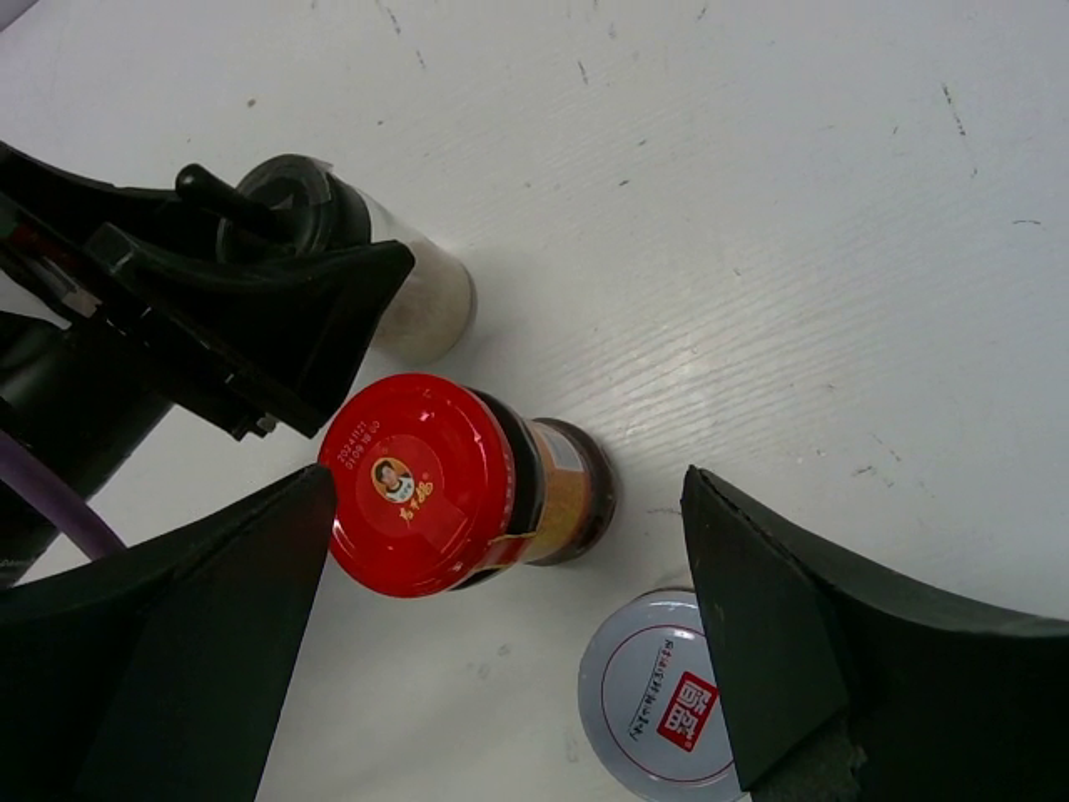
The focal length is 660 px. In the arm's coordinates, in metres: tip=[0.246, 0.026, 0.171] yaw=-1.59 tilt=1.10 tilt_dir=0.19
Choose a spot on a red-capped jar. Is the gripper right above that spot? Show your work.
Red-capped jar: pixel (418, 485)
Going straight down, the gripper lands at: (655, 505)
Gap right in the picture ≈ -0.040 m
Gap up in the picture ≈ 0.002 m
Picture right, in the arm's axes = (cos(yaw), sin(yaw)) = (cos(-1.59), sin(-1.59)) = (-0.019, -1.000)
Picture up, in the arm's axes = (-sin(yaw), cos(yaw)) = (1.000, -0.019)
Move = gap right * picture right + gap up * picture up = -0.040 * (-0.019, -1.000) + 0.002 * (1.000, -0.019) = (0.003, 0.040) m
New position = tip + move = (0.246, 0.026) + (0.003, 0.040) = (0.249, 0.066) m
Length of the move = sqrt(0.003^2 + 0.040^2) = 0.040 m
Lined up (within 0.02 m)? 0.040 >= 0.02, so no
